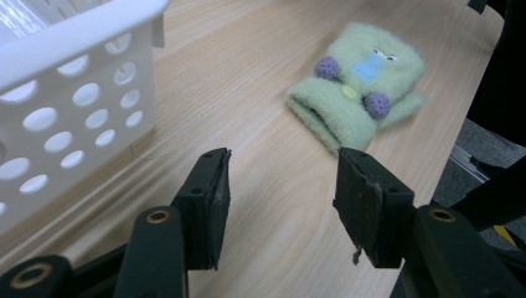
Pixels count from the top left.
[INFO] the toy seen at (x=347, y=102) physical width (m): 0.065
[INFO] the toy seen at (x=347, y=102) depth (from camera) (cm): 16.8
